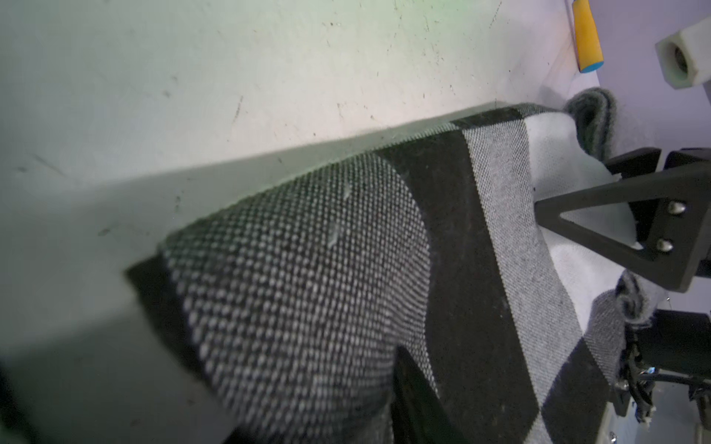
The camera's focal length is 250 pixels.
| the point at (623, 52) vs the point at (194, 48) closest | The point at (194, 48) |
| the point at (169, 160) ↔ the point at (194, 48) distance | 4.1 centimetres |
| the point at (169, 160) depth from viewpoint | 8.2 centimetres |
| line length the point at (493, 151) to the point at (453, 316) | 9.8 centimetres |
| lens-to-point at (453, 316) distance | 12.1 centimetres |
| viewer distance to the point at (354, 22) | 13.4 centimetres |
| proximity winner the point at (493, 151) vs the point at (312, 137) | The point at (312, 137) |
